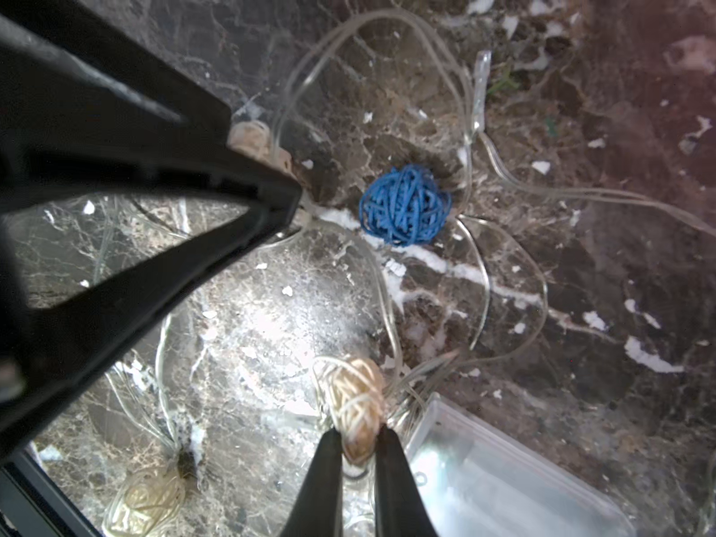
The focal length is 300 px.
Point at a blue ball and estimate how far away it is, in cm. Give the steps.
Location: (404, 207)
Edge pixels: (373, 182), (437, 233)
Span in the image = √((437 - 373)² + (233 - 182)²) = 82 px
Real span ≈ 2.9 cm
Distance from the camera = focal length × real span / span in the image = 300 × 2.9 / 82 = 10.6 cm
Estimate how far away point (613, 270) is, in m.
0.115
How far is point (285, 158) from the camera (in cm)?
12.9
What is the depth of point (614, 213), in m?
0.114
